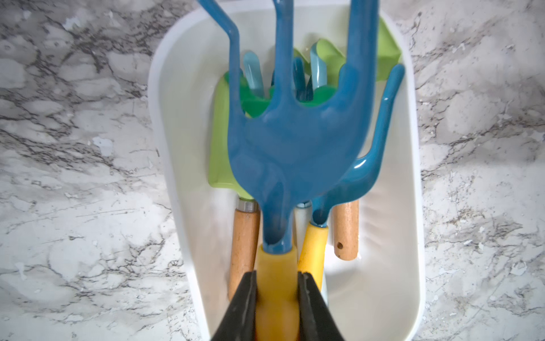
Q: Checking: how far is the storage box at (392, 266) from my camera right now? Report lengths in m. Roughly is fine. Leave out the unit.
A: 0.17
Q: Checking: how far is the surface at (125, 245) from my camera right now? Report lengths in m. Roughly is fine. Leave out the unit.
A: 0.17
Q: Checking: how far is the surface at (464, 82) from my camera right now? Report lengths in m. Roughly is fine. Leave out the unit.
A: 0.21
Q: Checking: how far is the surface at (65, 270) from my camera right now? Report lengths in m. Roughly is fine. Leave out the unit.
A: 0.17
